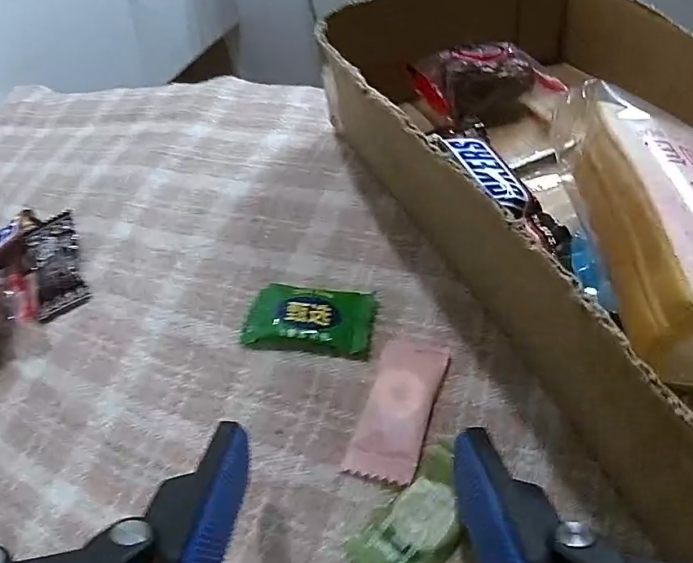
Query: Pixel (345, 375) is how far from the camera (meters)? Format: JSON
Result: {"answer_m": 0.163}
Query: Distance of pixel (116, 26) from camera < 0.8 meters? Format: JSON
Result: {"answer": true}
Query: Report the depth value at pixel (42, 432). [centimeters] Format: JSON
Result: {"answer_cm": 15.9}
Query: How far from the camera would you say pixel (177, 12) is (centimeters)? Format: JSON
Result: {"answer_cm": 56.0}
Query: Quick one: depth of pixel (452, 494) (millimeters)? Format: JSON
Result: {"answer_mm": 132}
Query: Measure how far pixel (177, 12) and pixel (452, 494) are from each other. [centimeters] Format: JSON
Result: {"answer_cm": 64.3}
